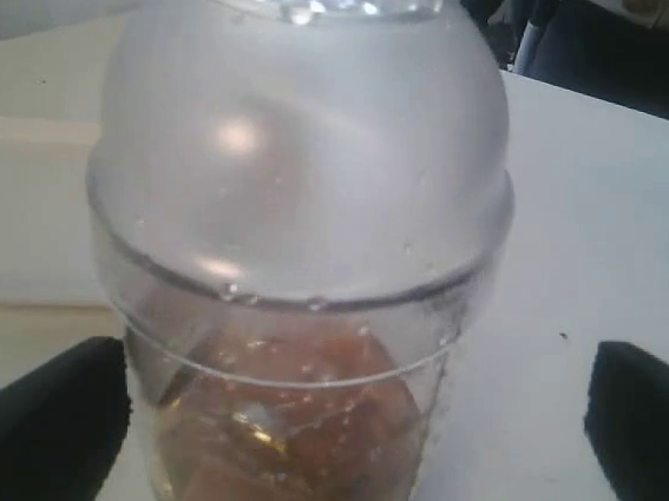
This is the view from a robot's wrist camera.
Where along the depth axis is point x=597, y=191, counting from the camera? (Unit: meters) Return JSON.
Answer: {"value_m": 0.424}
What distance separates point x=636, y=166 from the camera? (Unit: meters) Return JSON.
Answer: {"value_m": 0.464}
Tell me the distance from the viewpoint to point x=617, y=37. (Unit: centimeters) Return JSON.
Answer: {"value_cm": 111.3}
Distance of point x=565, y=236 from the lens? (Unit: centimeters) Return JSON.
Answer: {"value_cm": 37.4}
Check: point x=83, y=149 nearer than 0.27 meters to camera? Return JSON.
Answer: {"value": false}
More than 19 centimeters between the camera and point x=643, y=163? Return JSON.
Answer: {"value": true}
